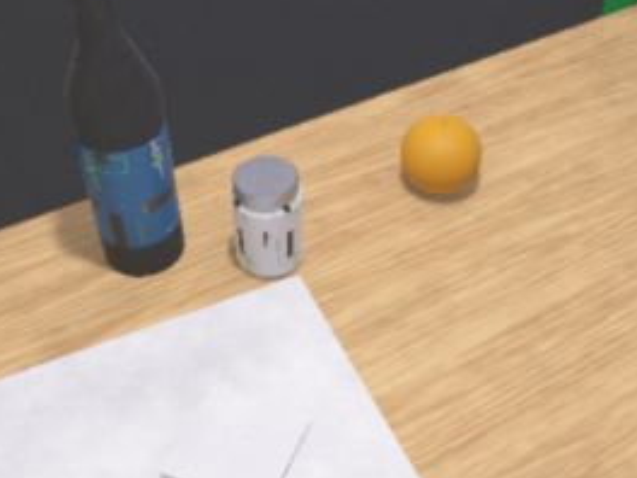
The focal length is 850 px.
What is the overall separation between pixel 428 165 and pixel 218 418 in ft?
1.03

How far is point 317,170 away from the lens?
2.922 feet

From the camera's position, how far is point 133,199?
28.33 inches

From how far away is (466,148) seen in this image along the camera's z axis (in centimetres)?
81.6

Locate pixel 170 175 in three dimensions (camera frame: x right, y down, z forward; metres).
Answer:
(-0.128, -0.056, 0.738)

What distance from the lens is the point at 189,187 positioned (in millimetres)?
873

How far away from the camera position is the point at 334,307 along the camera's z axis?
764 millimetres

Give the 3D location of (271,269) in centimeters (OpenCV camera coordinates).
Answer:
(-4.3, 2.6, 77.4)

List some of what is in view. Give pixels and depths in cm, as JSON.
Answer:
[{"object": "jar", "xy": [269, 216], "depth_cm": 72.7}]

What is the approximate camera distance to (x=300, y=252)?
0.79 meters

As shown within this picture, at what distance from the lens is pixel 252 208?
728 millimetres

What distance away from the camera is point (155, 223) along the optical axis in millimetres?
749

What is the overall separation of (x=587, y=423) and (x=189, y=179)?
0.45m
